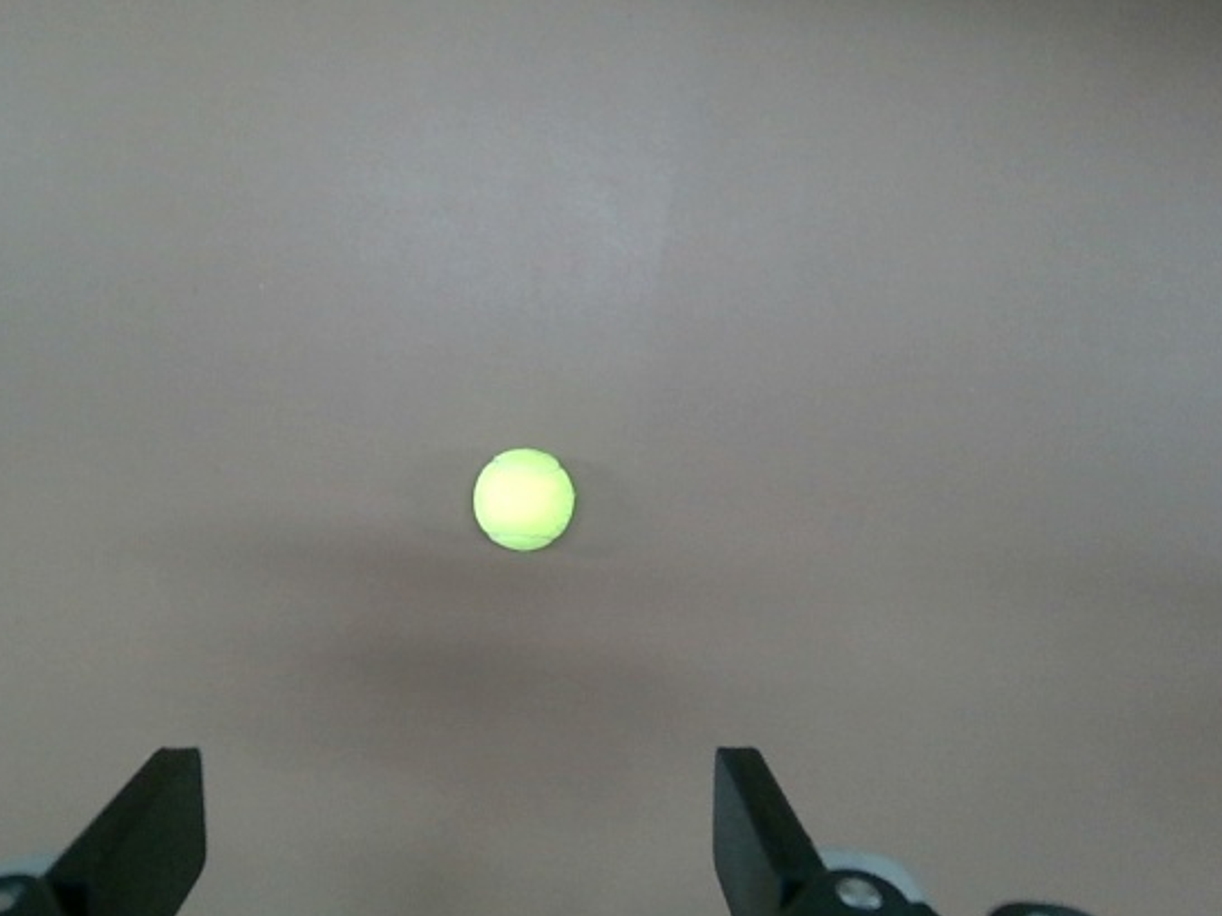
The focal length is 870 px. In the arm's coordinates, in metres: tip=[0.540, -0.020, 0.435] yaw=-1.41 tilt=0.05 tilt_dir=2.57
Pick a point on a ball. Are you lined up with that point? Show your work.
Ball: at (526, 499)
Spot straight below the gripper: (521, 454)
Gap right in the picture ≈ 0.003 m
Gap up in the picture ≈ -0.027 m
Picture right, in the arm's axes = (cos(yaw), sin(yaw)) = (cos(-1.41), sin(-1.41)) = (0.160, -0.987)
Picture up, in the arm's axes = (-sin(yaw), cos(yaw)) = (0.987, 0.160)
Move = gap right × picture right + gap up × picture up = 0.003 × (0.160, -0.987) + (-0.027) × (0.987, 0.160) = (-0.026, -0.007) m
Target = tip + move = (0.540, -0.020) + (-0.026, -0.007) = (0.514, -0.027) m
Length of the move = √((-0.026)² + (-0.007)²) = 0.027 m
Lined up (within 0.02 m)? 0.027 ≥ 0.02, so no
